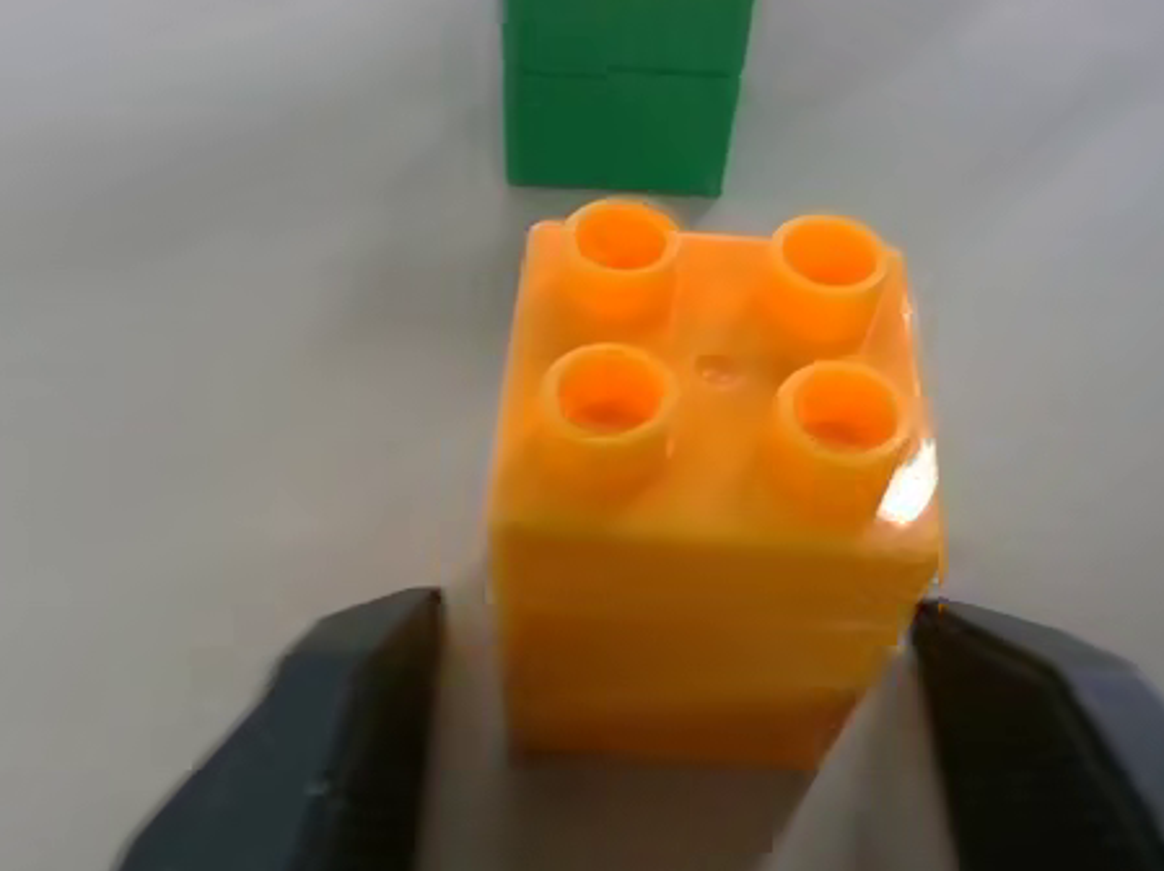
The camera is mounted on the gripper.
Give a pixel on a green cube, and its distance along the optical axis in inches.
(633, 58), 5.0 inches
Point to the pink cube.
No pink cube in view, so I can't say.
